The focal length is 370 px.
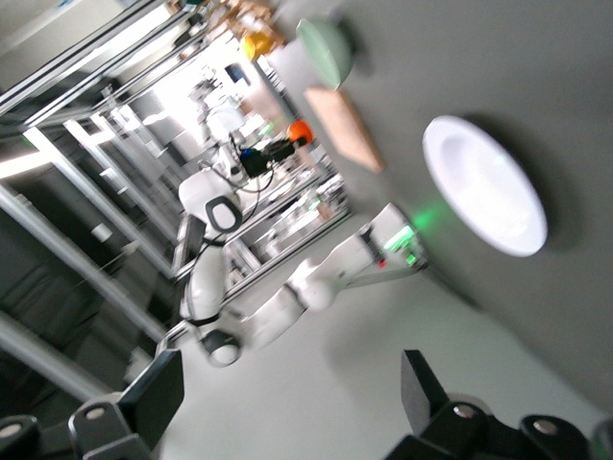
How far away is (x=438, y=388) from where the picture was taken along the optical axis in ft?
0.39

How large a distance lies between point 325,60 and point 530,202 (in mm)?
458

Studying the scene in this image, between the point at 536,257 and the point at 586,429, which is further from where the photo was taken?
the point at 586,429

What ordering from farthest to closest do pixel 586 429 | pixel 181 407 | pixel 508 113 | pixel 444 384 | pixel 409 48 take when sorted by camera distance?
pixel 181 407, pixel 444 384, pixel 586 429, pixel 409 48, pixel 508 113

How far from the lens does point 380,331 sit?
3.697ft

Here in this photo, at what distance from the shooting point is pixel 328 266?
44.29 inches

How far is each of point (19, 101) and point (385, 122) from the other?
139.7 cm

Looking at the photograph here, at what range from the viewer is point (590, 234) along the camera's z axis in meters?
0.41

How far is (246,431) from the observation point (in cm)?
112.0

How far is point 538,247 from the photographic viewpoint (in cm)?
45.2

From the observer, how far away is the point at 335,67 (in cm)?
65.6

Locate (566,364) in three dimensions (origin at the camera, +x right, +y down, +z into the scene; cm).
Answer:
(49.4, 25.6, 69.6)

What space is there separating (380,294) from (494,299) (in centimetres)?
44.0

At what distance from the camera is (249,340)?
110.7 centimetres

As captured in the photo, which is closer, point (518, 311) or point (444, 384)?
point (518, 311)

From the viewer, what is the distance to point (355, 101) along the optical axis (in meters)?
0.85

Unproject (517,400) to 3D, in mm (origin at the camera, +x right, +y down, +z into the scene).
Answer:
(452, 367, 785)

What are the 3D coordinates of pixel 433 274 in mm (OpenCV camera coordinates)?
(402, 139, 1167)

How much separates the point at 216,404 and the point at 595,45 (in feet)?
4.45

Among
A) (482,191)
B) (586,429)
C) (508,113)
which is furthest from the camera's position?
(586,429)

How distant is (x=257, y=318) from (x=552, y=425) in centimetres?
107.6

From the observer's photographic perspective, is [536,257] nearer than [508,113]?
No

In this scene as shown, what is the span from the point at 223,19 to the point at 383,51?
2.795 feet
